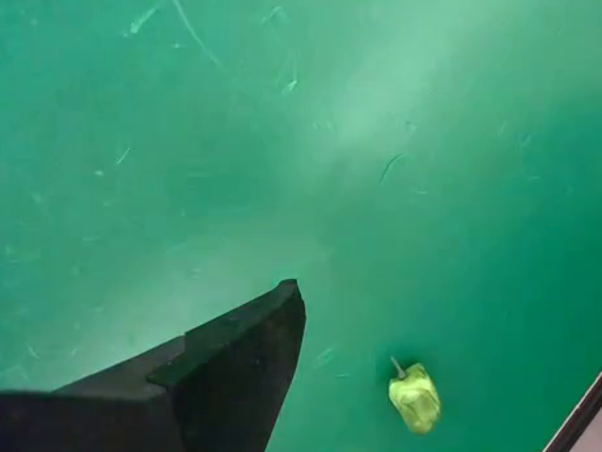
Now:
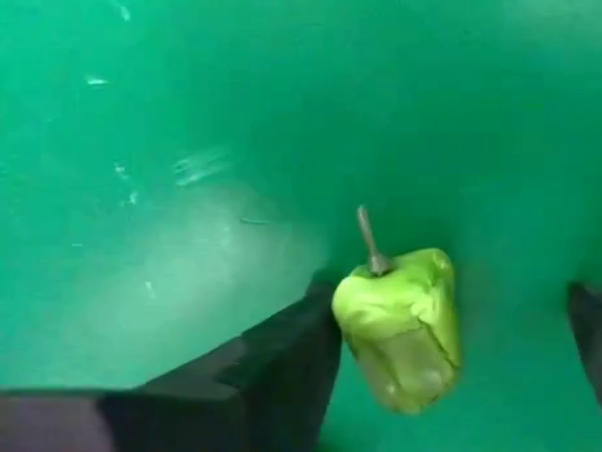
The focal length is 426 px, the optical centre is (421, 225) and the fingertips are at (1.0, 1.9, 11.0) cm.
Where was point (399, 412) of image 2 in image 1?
[419, 433]
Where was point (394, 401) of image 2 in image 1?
[418, 428]
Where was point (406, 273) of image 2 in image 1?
[413, 374]
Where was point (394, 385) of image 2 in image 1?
[419, 421]
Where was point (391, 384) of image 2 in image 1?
[417, 421]
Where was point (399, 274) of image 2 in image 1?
[411, 376]
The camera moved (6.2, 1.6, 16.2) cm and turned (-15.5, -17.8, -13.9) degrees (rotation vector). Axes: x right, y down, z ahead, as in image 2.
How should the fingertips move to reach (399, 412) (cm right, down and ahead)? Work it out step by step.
Same point in image 1: (419, 433)
Lens distortion: small
With the camera's turn undone = (419, 433) rotated by (15.5, 17.8, 13.9) degrees = (514, 318)
Shift in x = 514 - 399 = 115 px
Pixels from centre = 514 - 421 = 93 px
Depth = (focal length * move right - pixels from centre * move ahead) / shift = (426 * 6.2 - 93 * 16.2) / 115 = (2641.2 - 1506.6) / 115 = 1134.6 / 115 = 9.9 cm
Right of the camera = (x - centre x) * depth / focal length = (399 - 421) * 9.9 / 426 = -0.5 cm
Down from the camera = (y - centre y) * depth / focal length = (412 - 225) * 9.9 / 426 = 4.3 cm
From the fingertips = (right, down, depth) - fingertips = (-0.5, 4.3, 9.9) - (1.0, 1.9, 11.0) = (-1.5, 2.4, -1.1) cm
Would the fingertips close on that exact spot? no
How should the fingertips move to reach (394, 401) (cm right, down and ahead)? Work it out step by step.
Same point in image 1: (418, 428)
Lens distortion: small
With the camera's turn undone = (418, 428) rotated by (15.5, 17.8, 13.9) degrees = (515, 314)
Shift in x = 515 - 394 = 121 px
Pixels from centre = 515 - 421 = 94 px
Depth = (focal length * move right - pixels from centre * move ahead) / shift = (426 * 6.2 - 94 * 16.2) / 121 = (2641.2 - 1522.8) / 121 = 1118.4 / 121 = 9.2 cm
Right of the camera = (x - centre x) * depth / focal length = (394 - 421) * 9.2 / 426 = -0.6 cm
Down from the camera = (y - centre y) * depth / focal length = (401 - 225) * 9.2 / 426 = 3.8 cm
From the fingertips = (right, down, depth) - fingertips = (-0.6, 3.8, 9.2) - (1.0, 1.9, 11.0) = (-1.6, 1.9, -1.8) cm
Would the fingertips close on that exact spot? maybe
